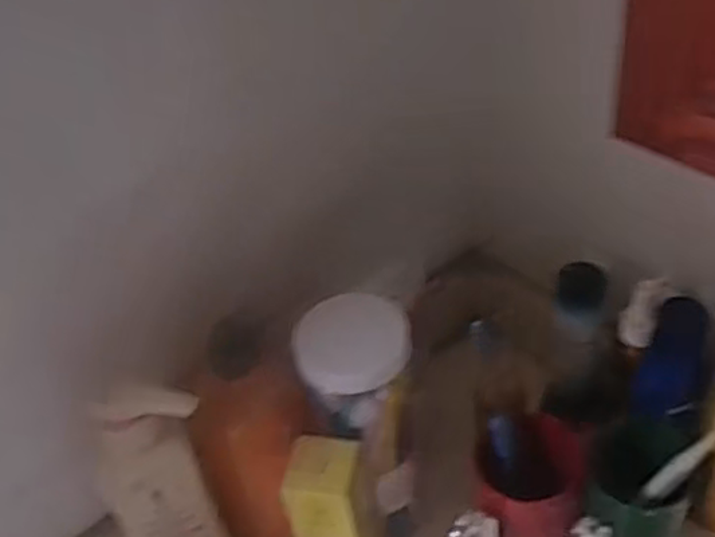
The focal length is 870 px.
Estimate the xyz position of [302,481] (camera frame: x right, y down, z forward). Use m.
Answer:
(-0.032, 0.128, 0.524)

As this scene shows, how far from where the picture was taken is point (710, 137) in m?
0.38

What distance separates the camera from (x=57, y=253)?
2.496 feet

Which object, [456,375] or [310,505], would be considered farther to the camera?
[456,375]

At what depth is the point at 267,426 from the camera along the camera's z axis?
0.55 metres

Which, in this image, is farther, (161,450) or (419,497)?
(419,497)

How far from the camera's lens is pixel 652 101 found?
0.39m

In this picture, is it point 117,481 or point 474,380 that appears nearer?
point 117,481

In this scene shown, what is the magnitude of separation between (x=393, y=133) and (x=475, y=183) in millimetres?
163

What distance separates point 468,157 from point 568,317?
20.4 centimetres

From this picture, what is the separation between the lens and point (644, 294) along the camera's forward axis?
1.946 feet

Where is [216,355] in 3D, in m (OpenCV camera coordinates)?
(-0.085, 0.053, 0.541)

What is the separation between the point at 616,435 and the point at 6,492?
0.50 meters

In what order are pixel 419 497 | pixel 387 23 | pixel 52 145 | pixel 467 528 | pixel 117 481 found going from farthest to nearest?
pixel 387 23 → pixel 52 145 → pixel 419 497 → pixel 467 528 → pixel 117 481

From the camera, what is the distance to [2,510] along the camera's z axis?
748mm

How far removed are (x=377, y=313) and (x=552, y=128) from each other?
30.1 cm

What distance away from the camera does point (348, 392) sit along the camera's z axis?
1.757 ft

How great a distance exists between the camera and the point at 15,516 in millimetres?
757

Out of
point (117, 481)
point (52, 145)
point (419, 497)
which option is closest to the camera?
point (117, 481)

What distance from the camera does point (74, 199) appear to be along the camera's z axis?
2.594ft

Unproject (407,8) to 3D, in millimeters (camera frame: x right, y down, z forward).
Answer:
(49, -252, 849)

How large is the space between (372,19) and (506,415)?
44.7cm

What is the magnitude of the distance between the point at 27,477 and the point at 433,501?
35.4 cm
